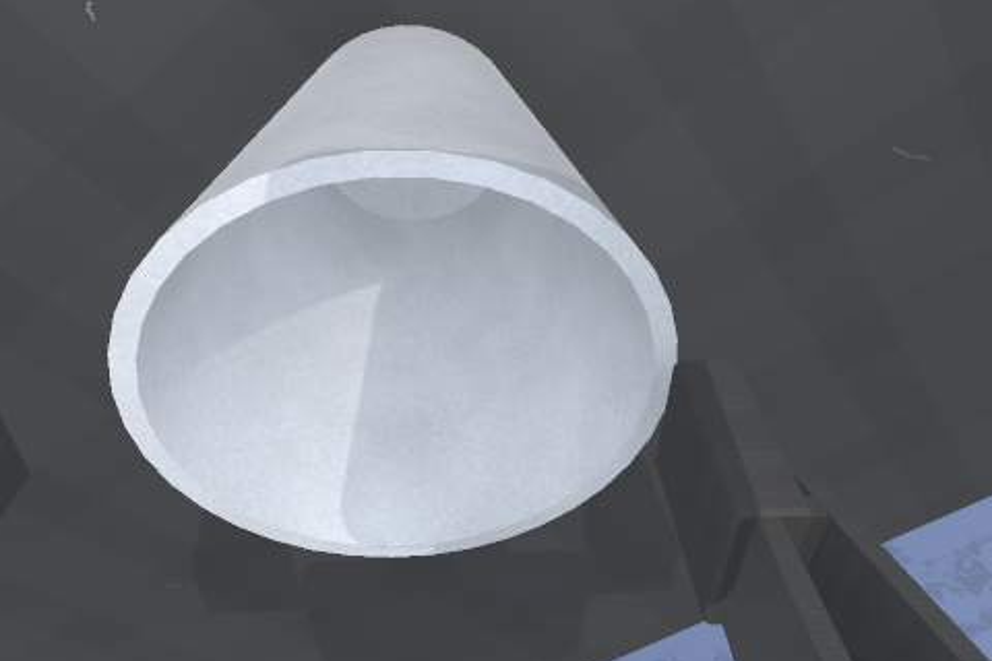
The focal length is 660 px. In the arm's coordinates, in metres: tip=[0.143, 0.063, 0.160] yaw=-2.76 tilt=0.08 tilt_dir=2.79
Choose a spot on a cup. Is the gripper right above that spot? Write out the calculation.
Cup: pixel (393, 317)
Going straight down, the gripper lands at: (374, 156)
Gap right in the picture ≈ 0.004 m
Gap up in the picture ≈ -0.021 m
Picture right, in the arm's axes = (cos(yaw), sin(yaw)) = (cos(-2.76), sin(-2.76)) = (-0.928, -0.372)
Picture up, in the arm's axes = (-sin(yaw), cos(yaw)) = (0.372, -0.928)
Move = gap right × picture right + gap up × picture up = 0.004 × (-0.928, -0.372) + (-0.021) × (0.372, -0.928) = (-0.012, 0.018) m
Goal = tip + move = (0.143, 0.063) + (-0.012, 0.018) = (0.131, 0.081) m
Length of the move = √((-0.012)² + 0.018²) = 0.022 m
Lined up (within 0.02 m)? 0.022 ≥ 0.02, so no
